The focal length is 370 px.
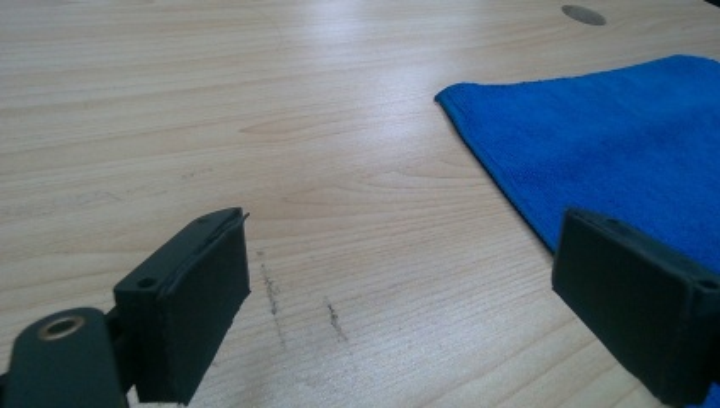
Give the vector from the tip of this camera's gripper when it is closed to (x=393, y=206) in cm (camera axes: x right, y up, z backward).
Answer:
(0.7, 0.6, -7.1)

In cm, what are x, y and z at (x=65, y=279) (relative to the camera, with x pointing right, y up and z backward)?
(-11.2, -2.9, -13.9)

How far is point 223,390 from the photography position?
12.3 cm

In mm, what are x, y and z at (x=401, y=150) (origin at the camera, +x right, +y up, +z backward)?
(24, 31, -213)

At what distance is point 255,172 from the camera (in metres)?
0.187

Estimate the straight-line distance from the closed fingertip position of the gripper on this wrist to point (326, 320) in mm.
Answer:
53

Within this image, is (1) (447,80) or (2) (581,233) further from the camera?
(1) (447,80)

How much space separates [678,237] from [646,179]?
4.4 centimetres

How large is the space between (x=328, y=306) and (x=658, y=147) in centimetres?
24.7

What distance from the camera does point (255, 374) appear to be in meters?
0.127

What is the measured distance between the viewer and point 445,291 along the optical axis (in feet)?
0.519

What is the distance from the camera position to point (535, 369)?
142 mm

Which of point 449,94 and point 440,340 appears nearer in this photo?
point 440,340

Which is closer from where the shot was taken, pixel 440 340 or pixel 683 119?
pixel 440 340

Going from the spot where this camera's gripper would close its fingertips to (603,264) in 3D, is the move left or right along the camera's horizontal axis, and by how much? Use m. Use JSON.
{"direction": "right", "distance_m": 0.044}

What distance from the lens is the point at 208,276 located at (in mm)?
76

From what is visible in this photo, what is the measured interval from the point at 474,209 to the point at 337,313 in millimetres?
91

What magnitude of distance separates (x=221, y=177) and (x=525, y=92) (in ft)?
0.720

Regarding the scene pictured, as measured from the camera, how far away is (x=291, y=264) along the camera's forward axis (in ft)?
0.513

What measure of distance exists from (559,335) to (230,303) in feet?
0.441

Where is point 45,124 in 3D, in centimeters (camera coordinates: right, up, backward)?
(-16.2, 4.1, -18.7)

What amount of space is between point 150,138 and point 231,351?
124 millimetres

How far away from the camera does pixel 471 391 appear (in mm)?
133

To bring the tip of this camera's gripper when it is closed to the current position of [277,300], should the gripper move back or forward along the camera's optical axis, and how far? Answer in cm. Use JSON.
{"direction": "forward", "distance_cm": 3.2}

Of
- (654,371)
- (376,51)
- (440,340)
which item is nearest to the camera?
(654,371)

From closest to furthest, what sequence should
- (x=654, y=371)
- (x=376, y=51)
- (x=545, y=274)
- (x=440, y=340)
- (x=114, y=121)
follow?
(x=654, y=371) → (x=440, y=340) → (x=545, y=274) → (x=114, y=121) → (x=376, y=51)

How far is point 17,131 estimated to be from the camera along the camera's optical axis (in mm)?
182
